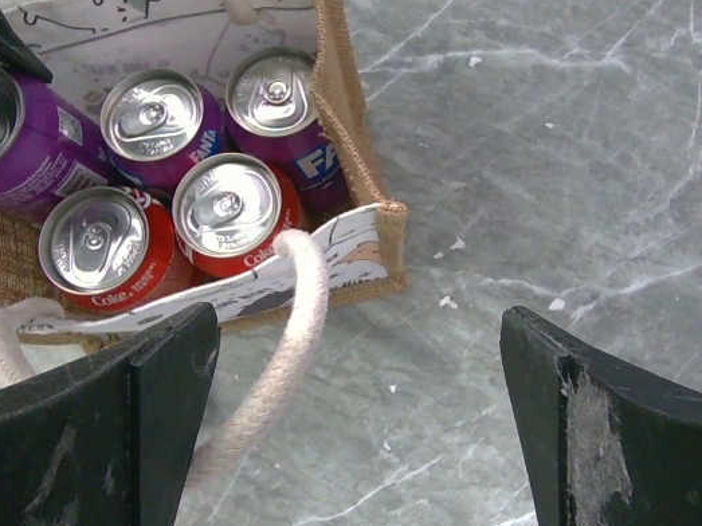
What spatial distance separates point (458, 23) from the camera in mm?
407

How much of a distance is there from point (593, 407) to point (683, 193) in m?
0.341

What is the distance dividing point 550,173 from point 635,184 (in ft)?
0.198

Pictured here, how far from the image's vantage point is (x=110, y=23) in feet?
0.839

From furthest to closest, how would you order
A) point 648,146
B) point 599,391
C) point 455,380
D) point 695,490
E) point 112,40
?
point 648,146 > point 455,380 > point 112,40 > point 599,391 > point 695,490

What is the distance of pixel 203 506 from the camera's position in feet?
1.108

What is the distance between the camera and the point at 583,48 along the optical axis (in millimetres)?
393

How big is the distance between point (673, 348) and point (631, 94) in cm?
18.8

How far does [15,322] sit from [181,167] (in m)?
0.107

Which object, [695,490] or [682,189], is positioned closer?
[695,490]

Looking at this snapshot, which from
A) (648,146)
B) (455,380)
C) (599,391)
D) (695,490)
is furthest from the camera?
(648,146)

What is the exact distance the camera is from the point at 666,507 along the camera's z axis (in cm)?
6.8

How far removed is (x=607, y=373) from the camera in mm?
92

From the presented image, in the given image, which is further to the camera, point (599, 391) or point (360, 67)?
point (360, 67)

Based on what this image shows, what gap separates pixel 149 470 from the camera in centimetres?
10.6

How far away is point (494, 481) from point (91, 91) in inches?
12.85

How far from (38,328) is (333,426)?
0.185 metres

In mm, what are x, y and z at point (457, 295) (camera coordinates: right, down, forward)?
(72, 22, 356)

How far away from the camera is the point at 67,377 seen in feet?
0.301

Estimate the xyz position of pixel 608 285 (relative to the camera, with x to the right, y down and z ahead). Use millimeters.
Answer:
(175, 15, 349)

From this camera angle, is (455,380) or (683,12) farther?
(683,12)

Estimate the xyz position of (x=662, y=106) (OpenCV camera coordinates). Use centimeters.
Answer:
(23.2, -11.7, 37.6)

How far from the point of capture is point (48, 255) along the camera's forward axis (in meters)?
0.261
